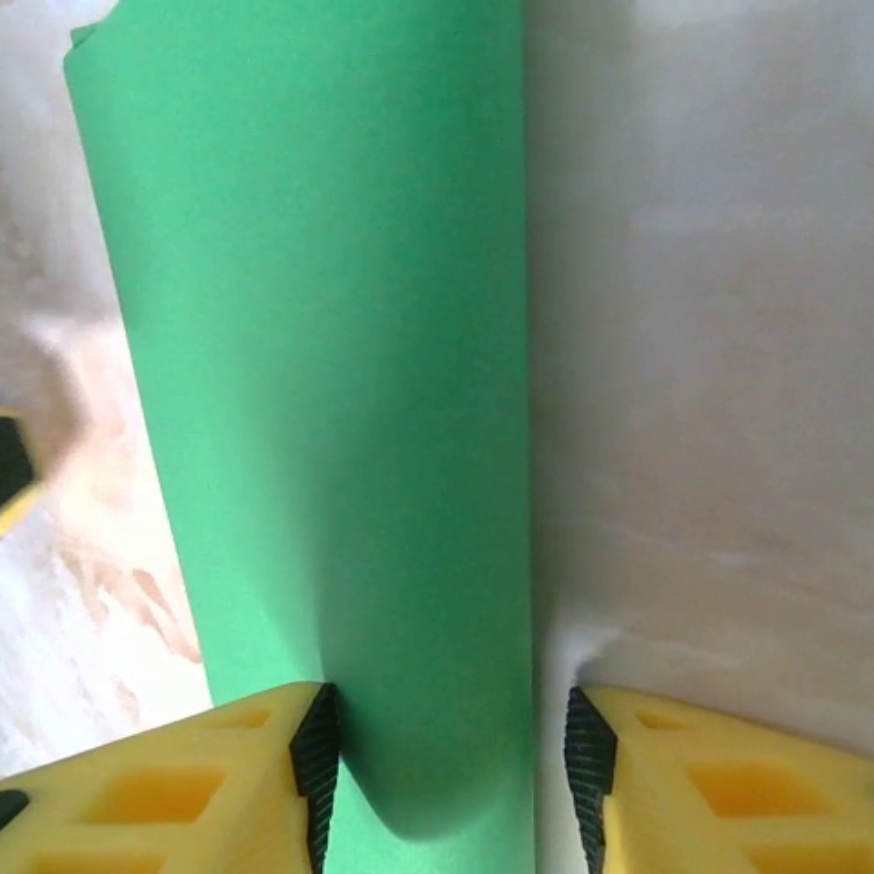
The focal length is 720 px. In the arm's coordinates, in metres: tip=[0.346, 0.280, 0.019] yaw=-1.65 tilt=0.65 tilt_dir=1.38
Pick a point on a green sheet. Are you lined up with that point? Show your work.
Green sheet: at (304, 164)
Spot straight below the gripper: (458, 715)
Offset right in the picture ≈ -0.021 m
Offset up in the picture ≈ 0.068 m
Picture right, in the arm's axes = (cos(yaw), sin(yaw)) = (cos(-1.65), sin(-1.65)) = (-0.079, -0.997)
Picture up, in the arm's axes = (-sin(yaw), cos(yaw)) = (0.997, -0.079)
Move = offset right * picture right + offset up * picture up = -0.021 * (-0.079, -0.997) + 0.068 * (0.997, -0.079) = (0.069, 0.016) m
New position = tip + move = (0.346, 0.280) + (0.069, 0.016) = (0.415, 0.296) m
Length of the move = sqrt(0.069^2 + 0.016^2) = 0.071 m
Lined up (within 0.02 m)? 0.071 >= 0.02, so no
